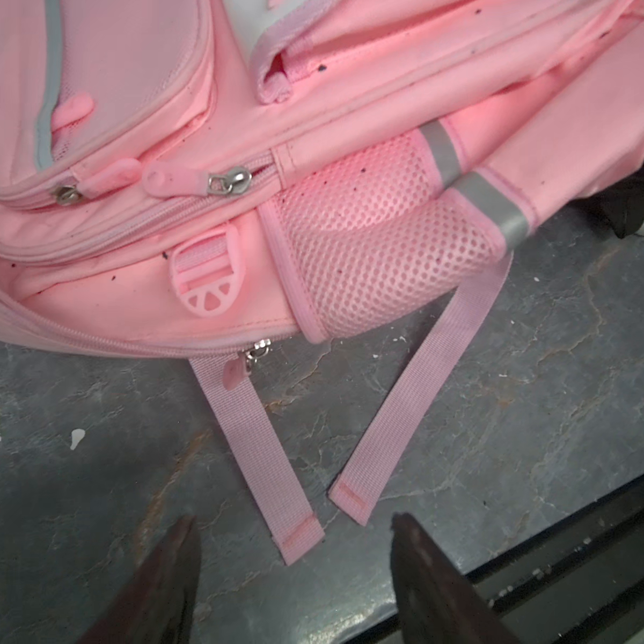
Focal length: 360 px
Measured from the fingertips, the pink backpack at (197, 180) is 12 centimeters away.
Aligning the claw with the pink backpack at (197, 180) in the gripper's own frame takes 4 centimeters to the left and 7 centimeters up.
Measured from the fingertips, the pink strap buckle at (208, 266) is 10 centimeters away.
